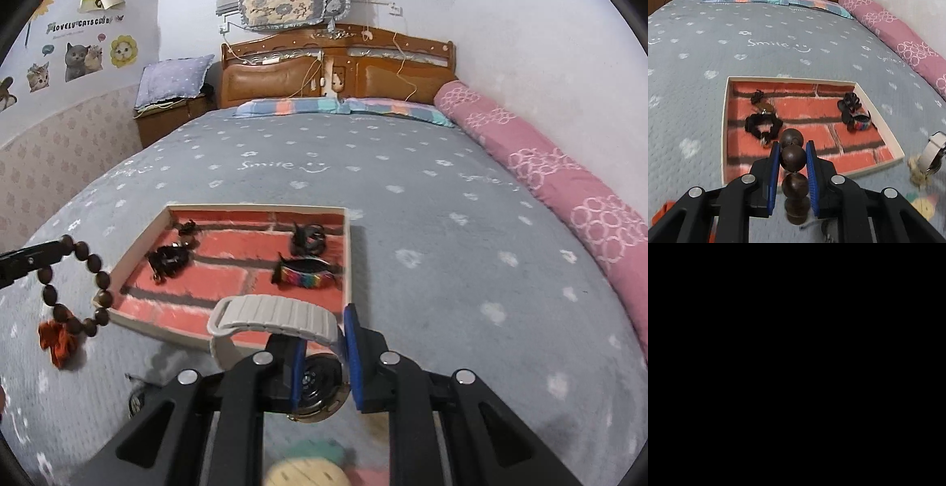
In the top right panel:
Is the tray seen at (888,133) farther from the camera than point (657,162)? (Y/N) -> Y
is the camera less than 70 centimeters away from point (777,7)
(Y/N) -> N
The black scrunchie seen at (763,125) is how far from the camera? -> around 31.8 centimeters
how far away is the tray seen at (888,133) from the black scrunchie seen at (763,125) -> around 26.5 centimeters
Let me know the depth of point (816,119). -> around 36.2 centimeters
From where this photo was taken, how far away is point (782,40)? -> around 61.8 centimeters
